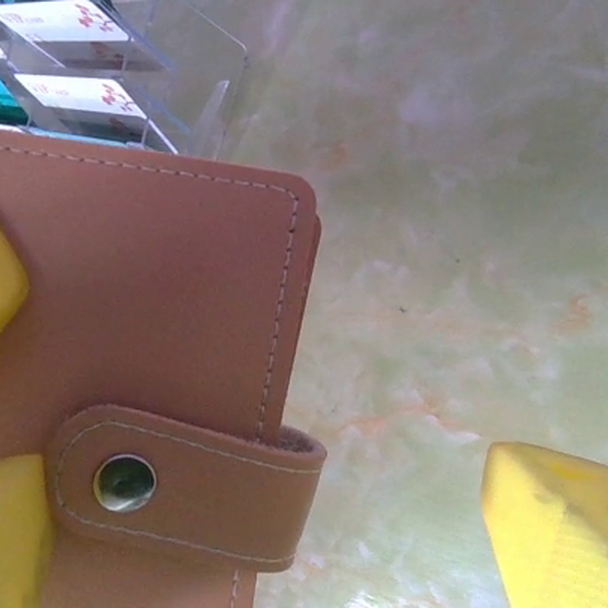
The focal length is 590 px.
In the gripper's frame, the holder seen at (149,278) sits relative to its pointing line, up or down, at 0.029m up.
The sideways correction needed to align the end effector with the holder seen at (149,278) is 0.019m left.
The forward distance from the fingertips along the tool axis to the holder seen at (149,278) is 0.013m.
